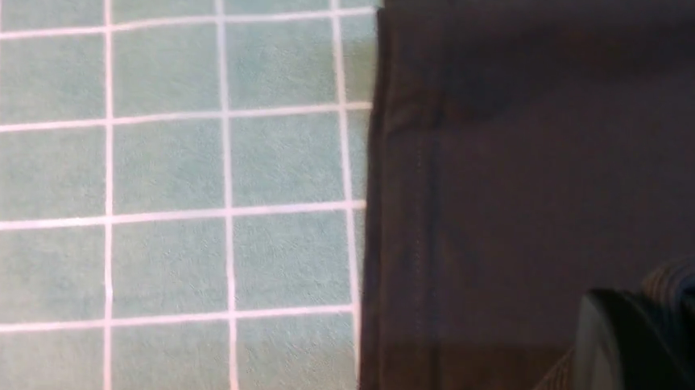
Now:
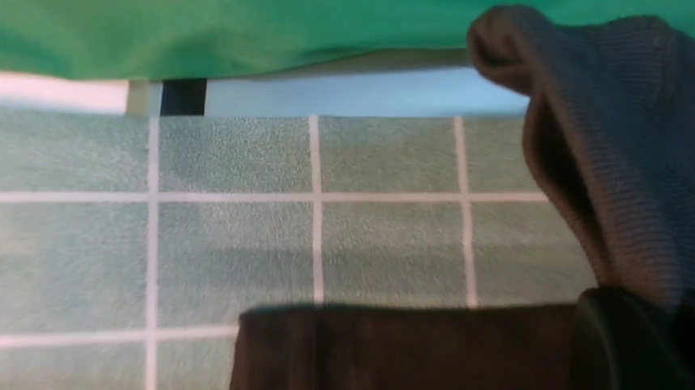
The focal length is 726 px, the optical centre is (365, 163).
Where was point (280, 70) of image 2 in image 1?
out of view
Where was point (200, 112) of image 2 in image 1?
out of view
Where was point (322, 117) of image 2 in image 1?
out of view
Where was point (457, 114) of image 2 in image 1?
out of view
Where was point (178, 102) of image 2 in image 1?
out of view
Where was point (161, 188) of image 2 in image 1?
out of view
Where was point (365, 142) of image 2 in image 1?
out of view
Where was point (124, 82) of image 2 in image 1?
out of view
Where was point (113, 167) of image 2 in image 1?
out of view
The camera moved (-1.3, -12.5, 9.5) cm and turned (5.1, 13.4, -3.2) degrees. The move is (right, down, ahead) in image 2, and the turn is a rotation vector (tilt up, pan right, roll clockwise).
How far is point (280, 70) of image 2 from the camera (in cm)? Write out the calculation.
In image 1: out of view, so can't triangulate
Depth by eye ≈ 20.9 cm
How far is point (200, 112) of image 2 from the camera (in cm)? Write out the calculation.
In image 1: out of view, so can't triangulate
Depth by eye ≈ 20.7 cm
